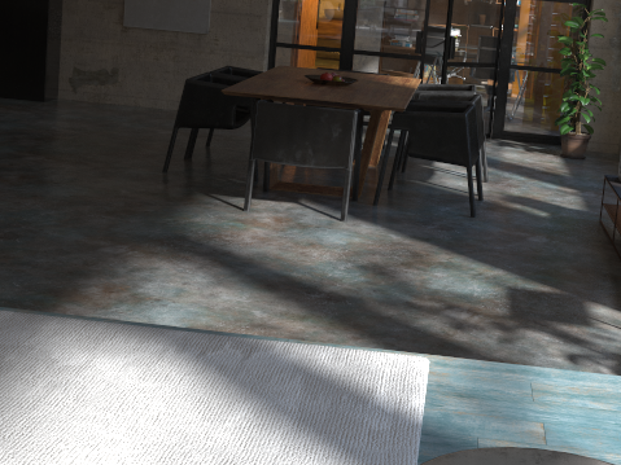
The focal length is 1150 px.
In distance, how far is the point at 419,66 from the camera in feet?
40.2

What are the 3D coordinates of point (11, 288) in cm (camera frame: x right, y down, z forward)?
(-144, 26, 571)

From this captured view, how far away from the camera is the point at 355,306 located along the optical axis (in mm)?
5824

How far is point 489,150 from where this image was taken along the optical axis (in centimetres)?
1140

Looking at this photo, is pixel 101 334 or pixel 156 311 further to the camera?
pixel 156 311

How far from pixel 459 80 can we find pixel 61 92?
14.2 feet

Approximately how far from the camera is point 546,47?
1204 centimetres

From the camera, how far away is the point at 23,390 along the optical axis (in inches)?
127

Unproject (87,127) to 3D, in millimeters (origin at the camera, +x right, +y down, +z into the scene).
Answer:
(-2071, -985, 10822)

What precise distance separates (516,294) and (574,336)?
27.5 inches

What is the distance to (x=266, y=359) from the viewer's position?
3.60m

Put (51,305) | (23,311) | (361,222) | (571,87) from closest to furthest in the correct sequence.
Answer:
(23,311), (51,305), (361,222), (571,87)

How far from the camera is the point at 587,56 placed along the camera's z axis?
36.5 ft

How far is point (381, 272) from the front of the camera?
256 inches

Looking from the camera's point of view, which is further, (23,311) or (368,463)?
(23,311)

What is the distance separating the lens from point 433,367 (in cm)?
365

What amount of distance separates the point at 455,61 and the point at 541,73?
40.4 inches

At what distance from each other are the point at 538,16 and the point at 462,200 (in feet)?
13.1

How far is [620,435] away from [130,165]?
21.1 feet

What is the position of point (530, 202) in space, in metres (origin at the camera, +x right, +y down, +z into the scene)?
(1.72, -0.23, 8.88)

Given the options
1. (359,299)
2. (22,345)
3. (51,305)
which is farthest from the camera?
(359,299)

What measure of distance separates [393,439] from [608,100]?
943cm

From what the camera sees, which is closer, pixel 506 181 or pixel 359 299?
pixel 359 299
